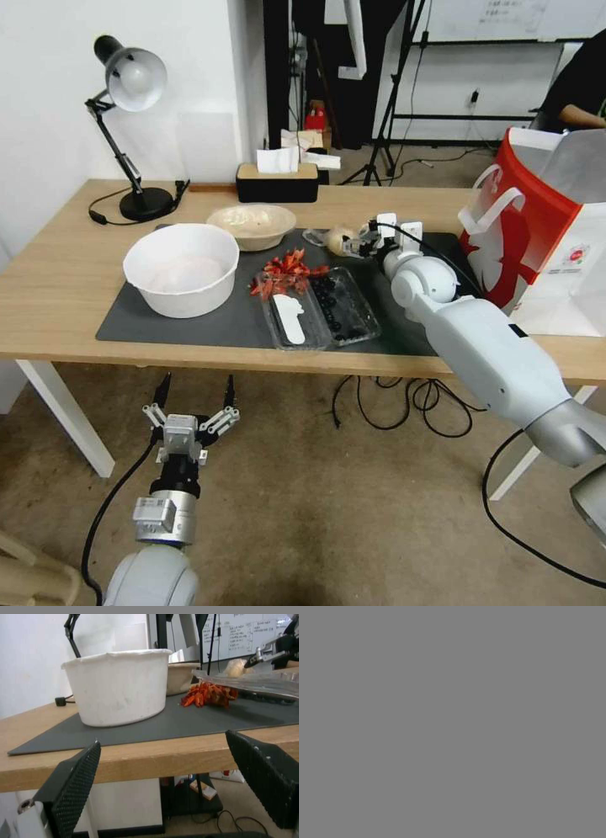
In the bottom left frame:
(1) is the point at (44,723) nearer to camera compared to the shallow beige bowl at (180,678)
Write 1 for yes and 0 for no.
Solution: 1
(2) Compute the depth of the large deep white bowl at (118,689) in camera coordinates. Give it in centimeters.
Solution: Roughly 25.0 centimeters.
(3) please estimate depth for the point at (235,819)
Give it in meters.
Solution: Roughly 1.041 meters.
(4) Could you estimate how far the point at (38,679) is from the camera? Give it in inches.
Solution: Roughly 33.4 inches.
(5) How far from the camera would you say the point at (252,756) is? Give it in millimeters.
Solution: Roughly 86 millimeters.
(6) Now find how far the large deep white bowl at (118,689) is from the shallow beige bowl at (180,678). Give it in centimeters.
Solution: Roughly 26.4 centimeters.
